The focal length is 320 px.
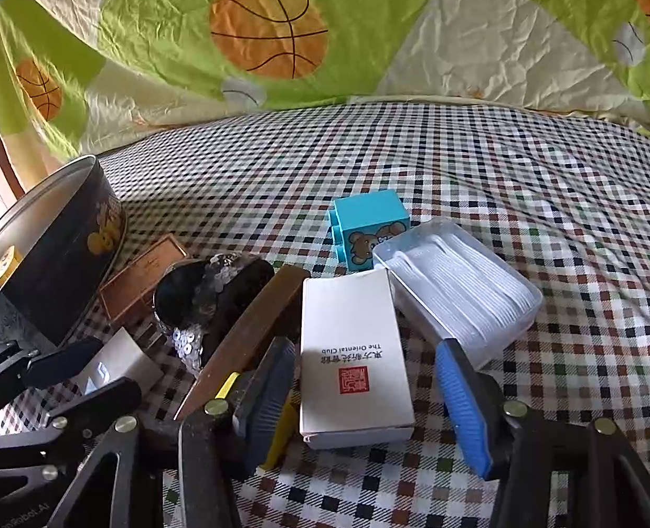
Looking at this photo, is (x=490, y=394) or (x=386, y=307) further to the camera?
(x=386, y=307)

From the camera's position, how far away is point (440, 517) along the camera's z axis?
3.47 inches

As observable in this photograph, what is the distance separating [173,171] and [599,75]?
0.561 metres

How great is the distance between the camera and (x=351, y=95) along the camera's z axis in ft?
1.269

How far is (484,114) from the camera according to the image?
12.84 inches

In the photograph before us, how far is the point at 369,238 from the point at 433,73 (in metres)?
0.299

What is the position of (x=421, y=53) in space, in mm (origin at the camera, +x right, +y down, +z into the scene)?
(109, -257, 318)

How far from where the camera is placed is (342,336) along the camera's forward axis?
0.127 metres

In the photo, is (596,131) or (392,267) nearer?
(392,267)

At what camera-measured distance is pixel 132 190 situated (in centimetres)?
33.5

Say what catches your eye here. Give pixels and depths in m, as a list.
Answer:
- white box (355,357): 0.120 m

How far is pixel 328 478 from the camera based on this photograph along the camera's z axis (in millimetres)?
108

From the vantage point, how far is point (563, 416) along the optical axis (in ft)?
0.334

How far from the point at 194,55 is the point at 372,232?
39.2cm

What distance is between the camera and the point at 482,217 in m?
0.199

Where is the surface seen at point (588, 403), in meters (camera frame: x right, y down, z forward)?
(0.119, 0.067, 0.101)

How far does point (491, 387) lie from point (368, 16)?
0.390 m

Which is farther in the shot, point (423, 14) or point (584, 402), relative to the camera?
point (423, 14)
